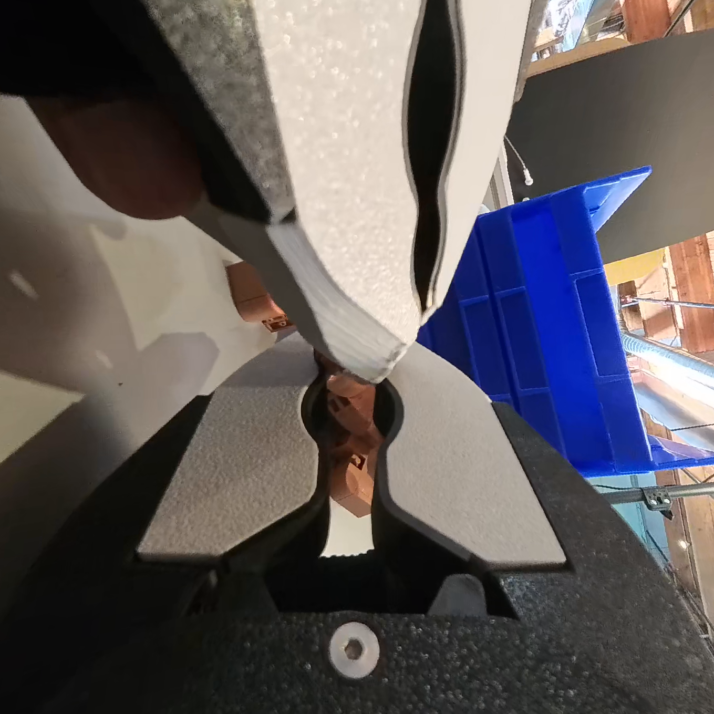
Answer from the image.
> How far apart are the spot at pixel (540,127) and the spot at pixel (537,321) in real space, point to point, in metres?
0.443 m
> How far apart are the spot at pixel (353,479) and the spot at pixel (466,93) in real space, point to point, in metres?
0.173 m
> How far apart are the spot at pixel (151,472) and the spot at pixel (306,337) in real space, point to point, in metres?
0.037 m
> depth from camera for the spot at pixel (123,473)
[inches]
3.0 in
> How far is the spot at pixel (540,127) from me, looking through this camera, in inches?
24.0 in
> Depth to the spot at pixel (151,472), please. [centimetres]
7.6 cm
